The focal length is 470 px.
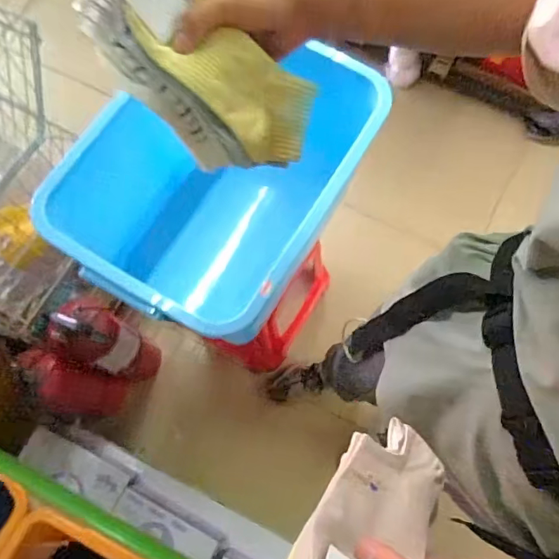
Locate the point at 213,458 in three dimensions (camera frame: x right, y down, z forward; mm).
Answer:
(-230, 638, 1676)

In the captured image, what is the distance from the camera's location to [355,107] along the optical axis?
1.16m

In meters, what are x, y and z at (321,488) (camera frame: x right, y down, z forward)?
(0.162, 0.809, 1.794)

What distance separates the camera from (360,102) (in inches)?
45.11

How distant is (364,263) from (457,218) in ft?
1.07

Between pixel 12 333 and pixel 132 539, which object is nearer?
pixel 132 539

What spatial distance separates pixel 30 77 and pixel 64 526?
676 millimetres

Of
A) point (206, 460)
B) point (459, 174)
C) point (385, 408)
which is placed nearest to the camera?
point (385, 408)

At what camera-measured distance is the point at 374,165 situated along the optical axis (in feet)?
4.69

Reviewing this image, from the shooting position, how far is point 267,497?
1749mm

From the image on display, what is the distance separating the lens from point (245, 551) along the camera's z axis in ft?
3.47

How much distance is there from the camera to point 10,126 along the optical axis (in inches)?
30.82

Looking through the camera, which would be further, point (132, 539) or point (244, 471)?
point (244, 471)

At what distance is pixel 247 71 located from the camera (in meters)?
0.43

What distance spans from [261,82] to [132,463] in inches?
39.73

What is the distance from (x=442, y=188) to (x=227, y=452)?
116.9cm

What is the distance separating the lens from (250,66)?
16.84 inches

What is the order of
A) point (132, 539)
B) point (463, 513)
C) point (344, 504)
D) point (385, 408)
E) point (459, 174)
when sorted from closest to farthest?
point (344, 504)
point (385, 408)
point (463, 513)
point (132, 539)
point (459, 174)

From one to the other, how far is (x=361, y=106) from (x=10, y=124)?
2.448 ft

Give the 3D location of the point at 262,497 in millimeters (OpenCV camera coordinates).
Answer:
(-62, 809, 1736)

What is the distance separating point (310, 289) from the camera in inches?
57.66

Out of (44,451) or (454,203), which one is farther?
(454,203)

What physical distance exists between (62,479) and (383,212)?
3.687 ft
